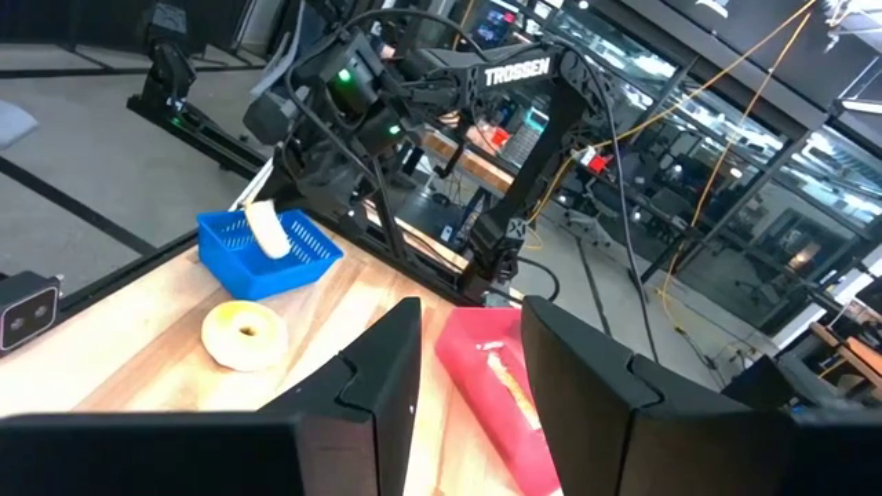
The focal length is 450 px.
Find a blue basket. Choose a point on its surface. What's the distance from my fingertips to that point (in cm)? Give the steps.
Where the fingertips would meet: pixel (481, 324), depth ≈ 10.9 cm
Blue basket: pixel (250, 276), depth ≈ 48.3 cm
Forward = object depth - fingertip depth = 48.3 - 10.9 = 37.4 cm
Right of the fingertips ≈ -21.3 cm
Down from the fingertips ≈ 1.2 cm
Total distance = sqrt(forward^2 + right^2 + down^2) = sqrt(37.4^2 + (-21.3)^2 + 1.2^2) = 43.1 cm
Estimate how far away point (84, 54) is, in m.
2.634
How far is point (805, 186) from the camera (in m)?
3.641
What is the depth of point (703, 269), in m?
4.040
